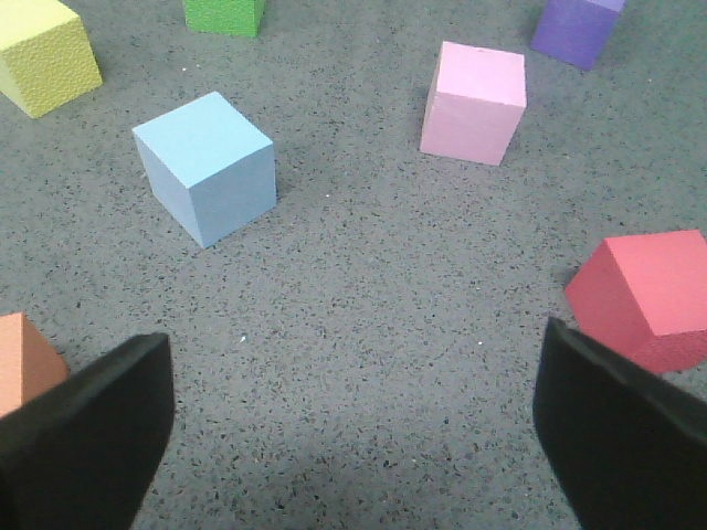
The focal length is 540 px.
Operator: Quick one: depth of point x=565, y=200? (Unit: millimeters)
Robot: 404 millimeters
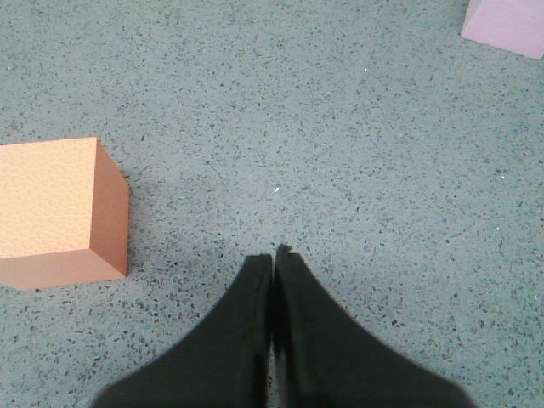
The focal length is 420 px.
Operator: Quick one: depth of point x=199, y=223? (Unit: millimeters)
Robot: 261 millimeters
